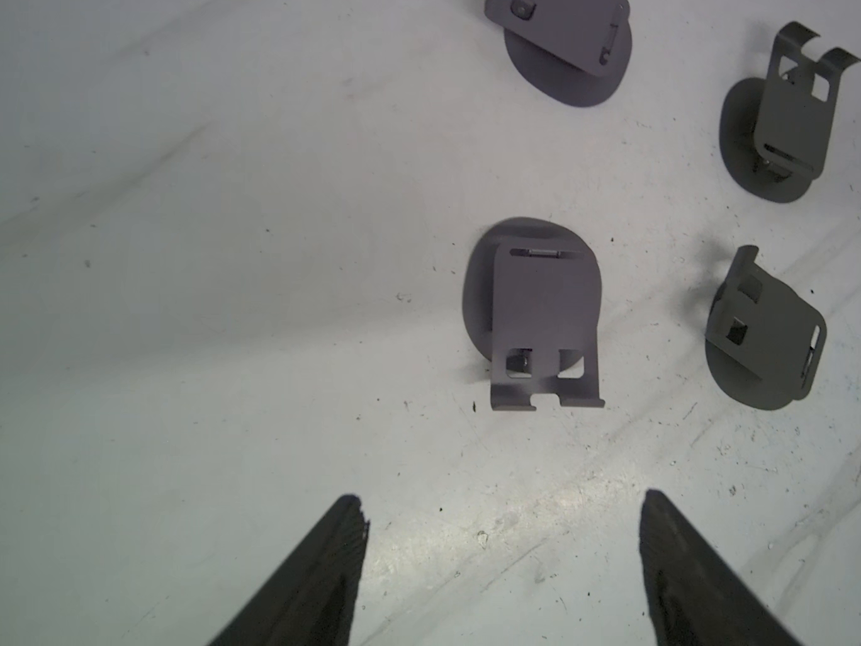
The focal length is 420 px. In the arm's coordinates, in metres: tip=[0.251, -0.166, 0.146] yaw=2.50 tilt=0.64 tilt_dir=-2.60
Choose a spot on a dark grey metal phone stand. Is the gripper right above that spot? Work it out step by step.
Dark grey metal phone stand: at (561, 12)
Spot straight below the gripper: (415, 405)
Offset right in the image ≈ 0.076 m
Offset up in the image ≈ 0.207 m
Image right, in the arm's axes = (cos(yaw), sin(yaw)) = (cos(2.50), sin(2.50)) = (-0.801, 0.598)
Image up, in the arm's axes = (-sin(yaw), cos(yaw)) = (-0.598, -0.801)
Move = offset right × image right + offset up × image up = 0.076 × (-0.801, 0.598) + 0.207 × (-0.598, -0.801) = (-0.185, -0.120) m
New position = tip + move = (0.251, -0.166) + (-0.185, -0.120) = (0.066, -0.286) m
Distance to move = √((-0.185)² + (-0.120)²) = 0.221 m
Lined up (within 0.02 m)? 0.221 ≥ 0.02, so no
